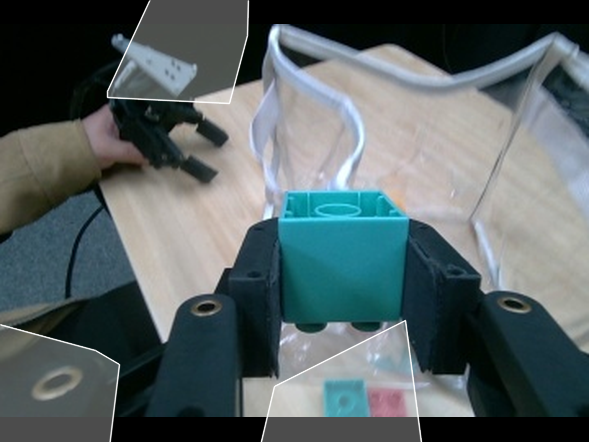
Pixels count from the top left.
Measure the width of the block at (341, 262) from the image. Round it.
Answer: about 0.03 metres
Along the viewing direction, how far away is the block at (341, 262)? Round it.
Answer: about 0.09 metres
